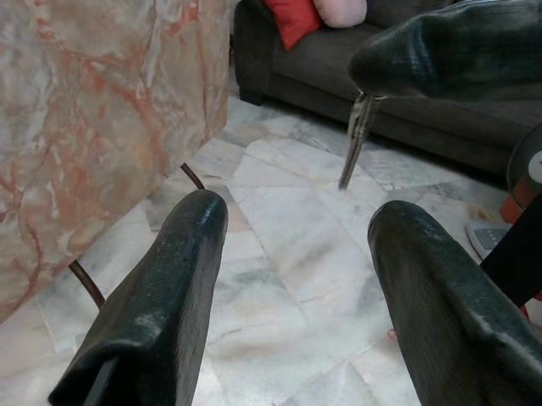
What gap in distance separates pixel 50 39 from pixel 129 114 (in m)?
0.215

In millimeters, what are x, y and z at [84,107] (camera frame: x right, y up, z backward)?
(-329, 170, -593)

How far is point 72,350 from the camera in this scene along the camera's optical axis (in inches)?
31.17

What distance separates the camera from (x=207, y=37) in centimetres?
87.7

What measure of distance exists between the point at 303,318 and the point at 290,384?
17.8 centimetres

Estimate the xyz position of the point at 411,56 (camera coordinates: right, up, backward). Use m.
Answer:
(0.043, 0.047, -0.107)

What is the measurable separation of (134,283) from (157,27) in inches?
29.99

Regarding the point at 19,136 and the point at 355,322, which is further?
the point at 355,322

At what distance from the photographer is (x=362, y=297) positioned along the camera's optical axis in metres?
1.018

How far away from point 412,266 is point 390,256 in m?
0.012

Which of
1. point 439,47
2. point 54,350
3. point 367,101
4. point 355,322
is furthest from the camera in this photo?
point 355,322

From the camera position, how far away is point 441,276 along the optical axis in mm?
66

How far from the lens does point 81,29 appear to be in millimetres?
535

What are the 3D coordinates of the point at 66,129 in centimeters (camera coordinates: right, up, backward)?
(-34.8, 12.7, -57.4)

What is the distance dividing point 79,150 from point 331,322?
2.419ft

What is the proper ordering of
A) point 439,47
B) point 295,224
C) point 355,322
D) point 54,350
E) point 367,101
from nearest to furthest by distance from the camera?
1. point 439,47
2. point 367,101
3. point 54,350
4. point 355,322
5. point 295,224

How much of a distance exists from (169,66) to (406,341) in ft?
2.681

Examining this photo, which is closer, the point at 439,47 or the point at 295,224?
the point at 439,47

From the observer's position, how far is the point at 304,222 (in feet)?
3.979

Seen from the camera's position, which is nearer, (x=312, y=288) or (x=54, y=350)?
(x=54, y=350)

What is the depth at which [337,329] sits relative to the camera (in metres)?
0.929

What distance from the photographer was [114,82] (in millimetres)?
636

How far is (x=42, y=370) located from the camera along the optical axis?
0.756m
